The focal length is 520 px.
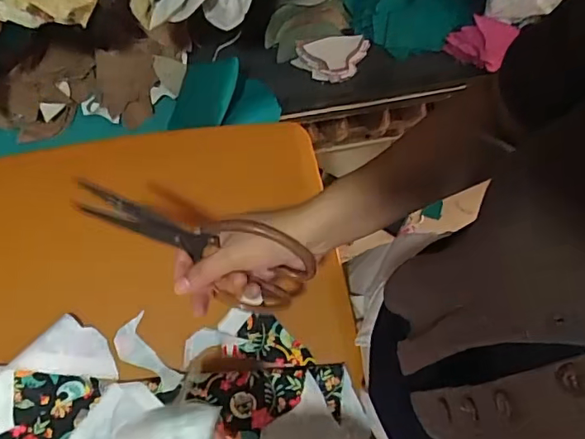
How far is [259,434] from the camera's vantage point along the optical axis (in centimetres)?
52.5

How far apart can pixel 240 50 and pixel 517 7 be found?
16.16 inches

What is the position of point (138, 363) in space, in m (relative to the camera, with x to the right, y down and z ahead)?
(-0.166, 0.155, 0.551)

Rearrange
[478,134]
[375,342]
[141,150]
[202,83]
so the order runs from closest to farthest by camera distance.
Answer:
[478,134], [375,342], [141,150], [202,83]

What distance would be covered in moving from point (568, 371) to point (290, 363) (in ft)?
1.194

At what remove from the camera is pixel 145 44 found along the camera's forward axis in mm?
751

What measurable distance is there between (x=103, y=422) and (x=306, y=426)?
0.209 metres

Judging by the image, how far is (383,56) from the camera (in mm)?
786

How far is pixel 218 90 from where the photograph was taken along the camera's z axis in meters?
0.768

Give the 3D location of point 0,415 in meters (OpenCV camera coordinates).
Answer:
(-0.298, 0.200, 0.516)

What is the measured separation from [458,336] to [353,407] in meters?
0.266

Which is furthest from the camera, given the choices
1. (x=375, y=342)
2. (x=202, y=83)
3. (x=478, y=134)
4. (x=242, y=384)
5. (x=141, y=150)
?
(x=202, y=83)

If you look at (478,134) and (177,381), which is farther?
(177,381)

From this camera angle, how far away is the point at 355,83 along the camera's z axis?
77.7 centimetres

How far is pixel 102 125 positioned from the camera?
29.47 inches

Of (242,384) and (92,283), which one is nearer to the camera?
(242,384)

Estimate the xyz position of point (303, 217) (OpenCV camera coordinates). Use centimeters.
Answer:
(0.8, -0.1, 39.3)

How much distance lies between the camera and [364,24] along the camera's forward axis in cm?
78.4

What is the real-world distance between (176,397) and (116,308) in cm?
44.4

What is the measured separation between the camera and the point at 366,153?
1.281 m

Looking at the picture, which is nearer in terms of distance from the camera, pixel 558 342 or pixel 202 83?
pixel 558 342

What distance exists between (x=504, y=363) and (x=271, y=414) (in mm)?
334

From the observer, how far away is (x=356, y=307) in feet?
1.910
